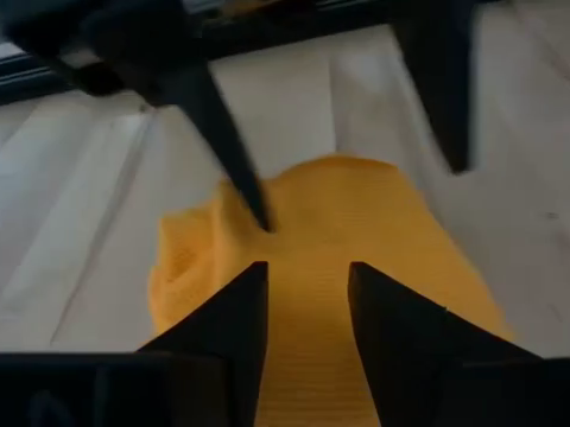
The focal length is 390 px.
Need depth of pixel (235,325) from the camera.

Maybe 0.068 m.

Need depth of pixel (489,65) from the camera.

Maybe 0.246 m.

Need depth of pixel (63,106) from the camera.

Maybe 0.344 m.

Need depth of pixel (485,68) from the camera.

Maybe 0.245 m.

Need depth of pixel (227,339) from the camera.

Maybe 0.063 m.

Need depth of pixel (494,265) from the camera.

Maybe 0.158 m.

